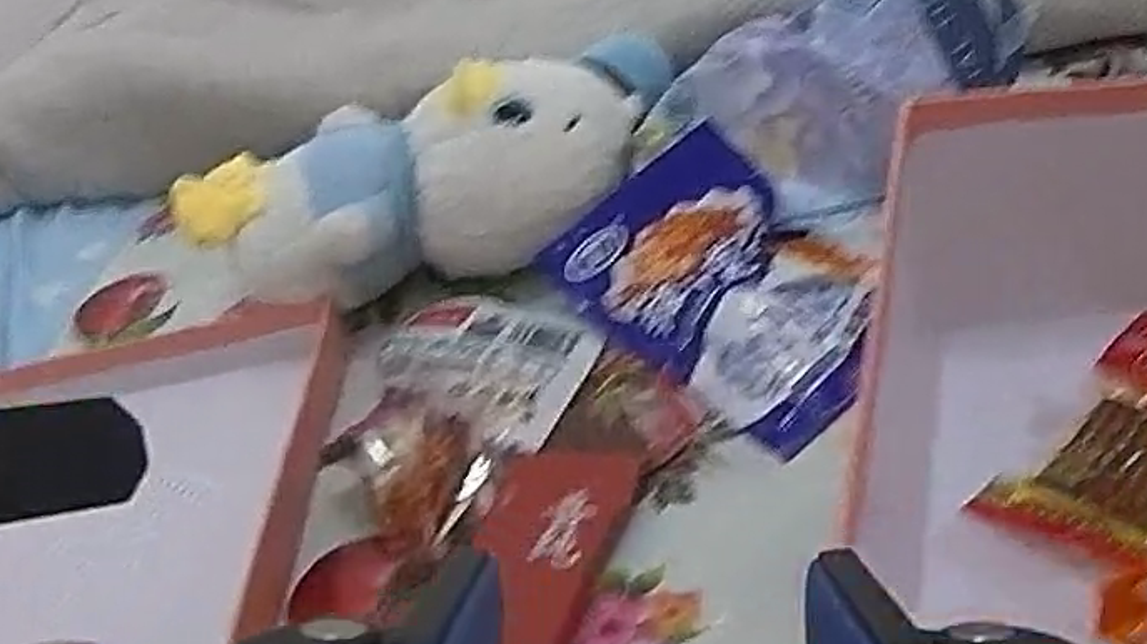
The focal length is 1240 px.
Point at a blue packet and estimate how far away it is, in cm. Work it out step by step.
Location: (692, 271)
Edge pixels: (664, 370), (780, 223)
Size in the image = sqrt((780 - 664)^2 + (370 - 223)^2) = 187 px
Actual size: about 8.9 cm
Depth = focal length * actual size / size in the image = 1240 * 8.9 / 187 = 59.0 cm
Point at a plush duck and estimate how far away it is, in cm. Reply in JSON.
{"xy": [459, 187], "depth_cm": 62.1}
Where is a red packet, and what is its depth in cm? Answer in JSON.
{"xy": [561, 504], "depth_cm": 50.1}
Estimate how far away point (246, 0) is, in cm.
88.7
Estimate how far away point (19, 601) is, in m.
0.542
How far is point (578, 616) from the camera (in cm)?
46.2
